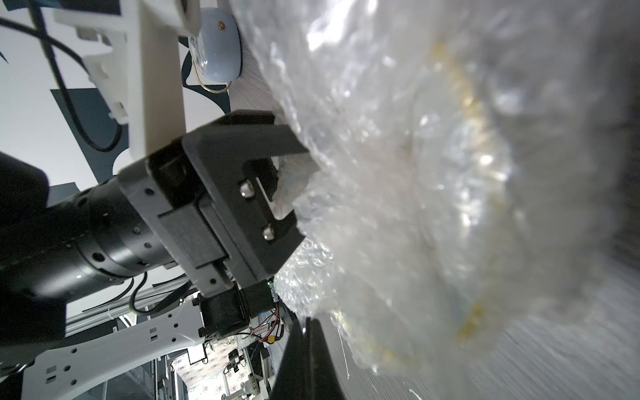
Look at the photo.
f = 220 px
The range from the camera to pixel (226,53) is 0.313 m.
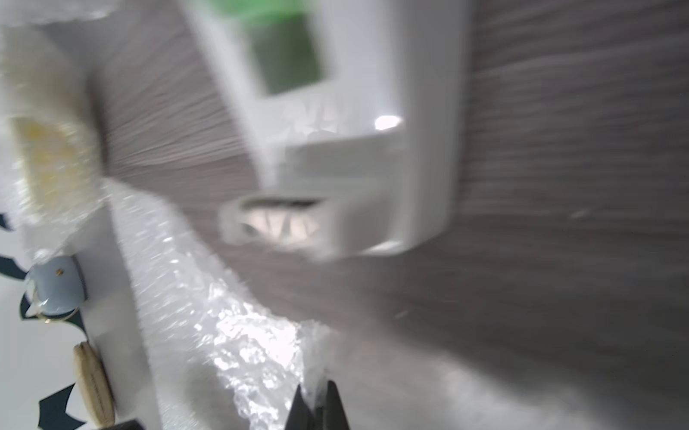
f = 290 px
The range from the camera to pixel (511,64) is 0.069 m.
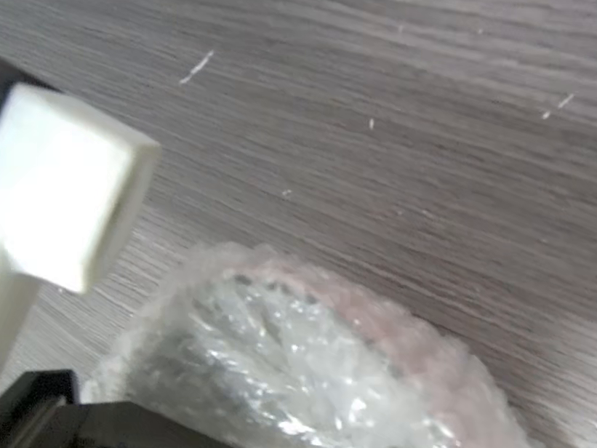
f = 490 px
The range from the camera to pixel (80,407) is 0.139 m.
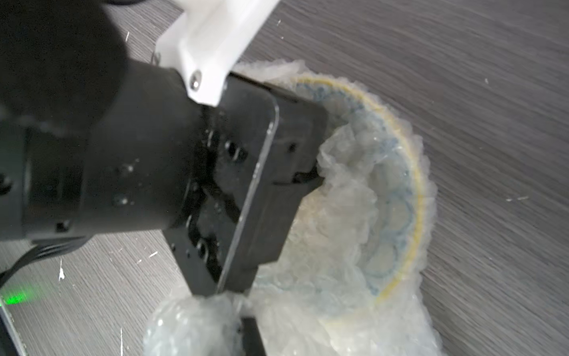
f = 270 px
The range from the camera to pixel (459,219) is 0.171 m.
